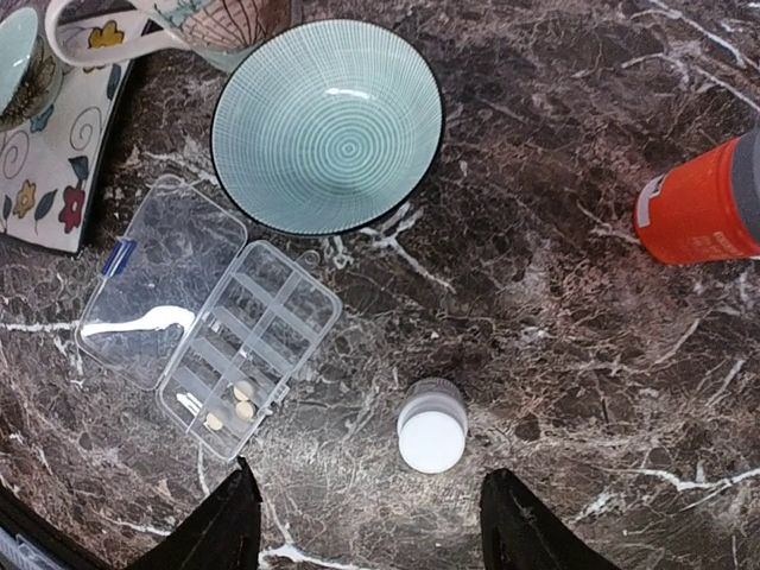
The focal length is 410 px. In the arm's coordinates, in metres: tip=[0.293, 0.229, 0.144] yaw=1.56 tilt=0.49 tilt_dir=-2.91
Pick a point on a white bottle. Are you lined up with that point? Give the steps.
White bottle: at (431, 426)
Spot straight below the gripper: (401, 385)
Error right in the image ≈ 0.016 m
Error up in the image ≈ -0.005 m
Image right, in the arm's axes = (cos(yaw), sin(yaw)) = (cos(1.56), sin(1.56)) = (0.011, 1.000)
Image up, in the arm's axes = (-sin(yaw), cos(yaw)) = (-1.000, 0.011)
Move = error right × image right + error up × image up = 0.016 × (0.011, 1.000) + (-0.005) × (-1.000, 0.011) = (0.005, 0.016) m
Goal = tip + move = (0.293, 0.229) + (0.005, 0.016) = (0.298, 0.245) m
Length of the move = √(0.005² + 0.016²) = 0.017 m
Lined up (within 0.02 m)? 0.017 < 0.02, so yes
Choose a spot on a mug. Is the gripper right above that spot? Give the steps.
Mug: at (222, 30)
Spot straight below the gripper: (401, 385)
Error right in the image ≈ -0.091 m
Error up in the image ≈ 0.196 m
Image right, in the arm's axes = (cos(yaw), sin(yaw)) = (cos(1.56), sin(1.56)) = (0.011, 1.000)
Image up, in the arm's axes = (-sin(yaw), cos(yaw)) = (-1.000, 0.011)
Move = error right × image right + error up × image up = -0.091 × (0.011, 1.000) + 0.196 × (-1.000, 0.011) = (-0.197, -0.089) m
Goal = tip + move = (0.293, 0.229) + (-0.197, -0.089) = (0.096, 0.140) m
Length of the move = √((-0.197)² + (-0.089)²) = 0.216 m
Lined up (within 0.02 m)? 0.216 ≥ 0.02, so no
